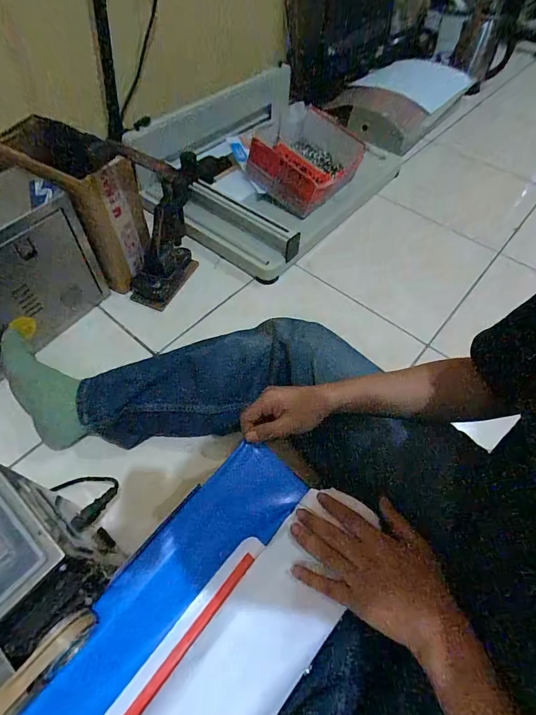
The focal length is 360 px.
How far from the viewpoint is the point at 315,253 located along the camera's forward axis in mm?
920

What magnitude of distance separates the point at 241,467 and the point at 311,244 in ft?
2.10

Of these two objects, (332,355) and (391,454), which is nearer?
(391,454)

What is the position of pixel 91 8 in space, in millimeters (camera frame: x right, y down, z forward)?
(-308, -606, 632)

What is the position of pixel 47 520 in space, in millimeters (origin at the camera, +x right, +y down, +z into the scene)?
(-206, 153, 341)

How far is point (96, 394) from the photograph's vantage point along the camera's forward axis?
594 mm

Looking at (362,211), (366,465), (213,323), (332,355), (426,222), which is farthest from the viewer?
(426,222)

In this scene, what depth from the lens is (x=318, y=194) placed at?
87.3 centimetres

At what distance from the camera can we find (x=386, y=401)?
18.14 inches

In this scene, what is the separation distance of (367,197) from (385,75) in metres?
0.54

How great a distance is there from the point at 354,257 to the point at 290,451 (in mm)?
680

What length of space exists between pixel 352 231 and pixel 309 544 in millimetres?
831

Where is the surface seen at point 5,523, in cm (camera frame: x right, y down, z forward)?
(-22.6, 14.3, 31.3)

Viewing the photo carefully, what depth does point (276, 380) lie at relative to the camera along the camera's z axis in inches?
22.70

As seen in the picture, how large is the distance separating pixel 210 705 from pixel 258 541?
0.14 metres

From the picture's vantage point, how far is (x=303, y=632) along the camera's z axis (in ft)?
1.14

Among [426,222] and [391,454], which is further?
[426,222]

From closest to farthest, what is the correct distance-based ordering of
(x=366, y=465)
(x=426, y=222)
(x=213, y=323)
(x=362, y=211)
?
(x=366, y=465), (x=213, y=323), (x=362, y=211), (x=426, y=222)

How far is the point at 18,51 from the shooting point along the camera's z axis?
720 mm

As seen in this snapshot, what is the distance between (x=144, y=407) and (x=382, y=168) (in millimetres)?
935

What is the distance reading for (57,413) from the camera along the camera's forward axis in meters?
0.61

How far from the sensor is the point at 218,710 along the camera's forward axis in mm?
310

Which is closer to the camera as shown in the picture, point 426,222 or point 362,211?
point 362,211
